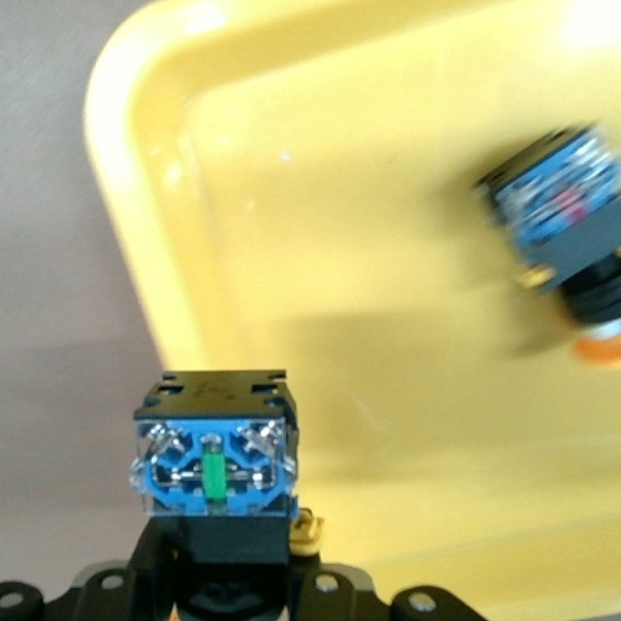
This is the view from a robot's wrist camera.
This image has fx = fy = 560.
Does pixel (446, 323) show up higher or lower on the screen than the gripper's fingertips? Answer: higher
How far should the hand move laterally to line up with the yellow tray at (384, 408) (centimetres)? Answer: right: 5.9 cm
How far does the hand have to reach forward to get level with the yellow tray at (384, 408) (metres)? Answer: 0.074 m
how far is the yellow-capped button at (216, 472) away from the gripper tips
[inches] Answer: 2.0 in
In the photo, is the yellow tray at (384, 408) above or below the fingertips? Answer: above
